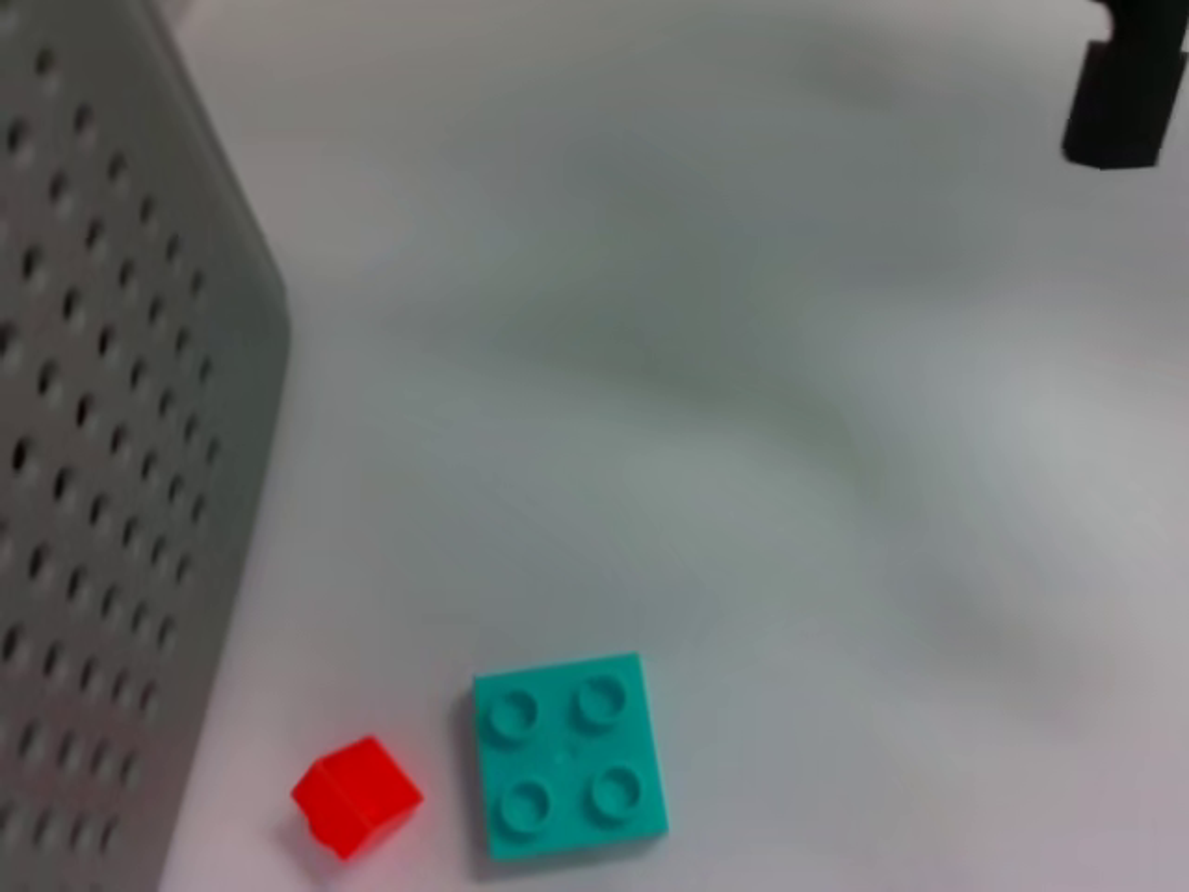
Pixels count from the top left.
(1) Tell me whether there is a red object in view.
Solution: Yes, there is.
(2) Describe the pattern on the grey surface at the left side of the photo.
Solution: It is covered in rows of small dark holes.
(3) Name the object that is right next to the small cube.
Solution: The teal block with studs.
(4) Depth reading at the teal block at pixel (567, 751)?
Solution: 0.199 m
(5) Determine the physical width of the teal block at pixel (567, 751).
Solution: 0.031 m
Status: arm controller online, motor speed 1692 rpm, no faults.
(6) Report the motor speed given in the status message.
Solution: The motor speed is 1692 rpm.
